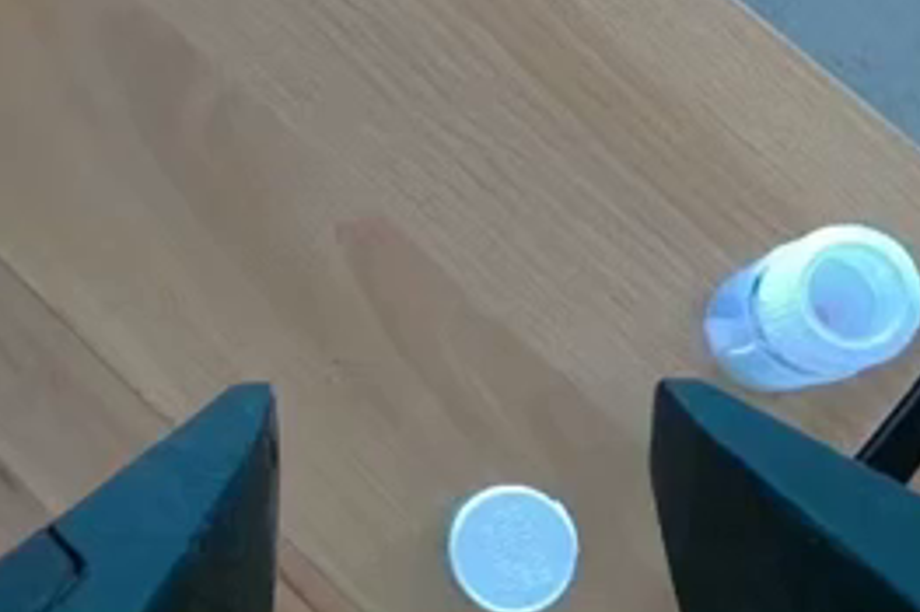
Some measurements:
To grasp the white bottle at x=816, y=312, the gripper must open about 0.031 metres.
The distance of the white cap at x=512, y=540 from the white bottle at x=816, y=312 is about 0.083 metres.
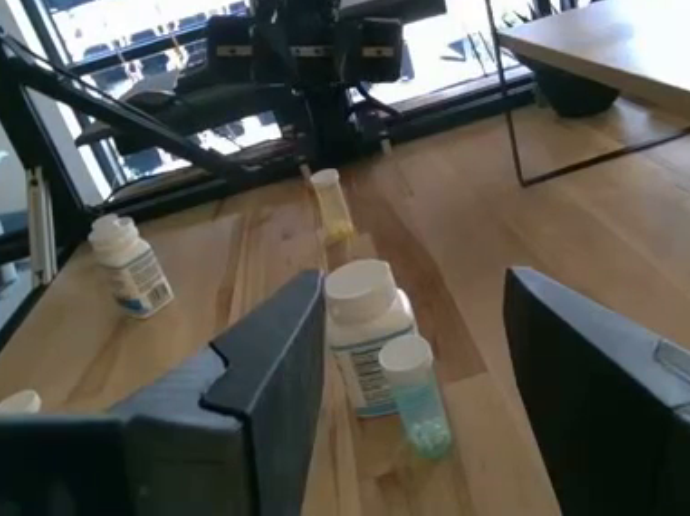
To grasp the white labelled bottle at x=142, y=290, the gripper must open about 0.040 metres.
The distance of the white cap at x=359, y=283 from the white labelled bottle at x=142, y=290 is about 0.276 metres.
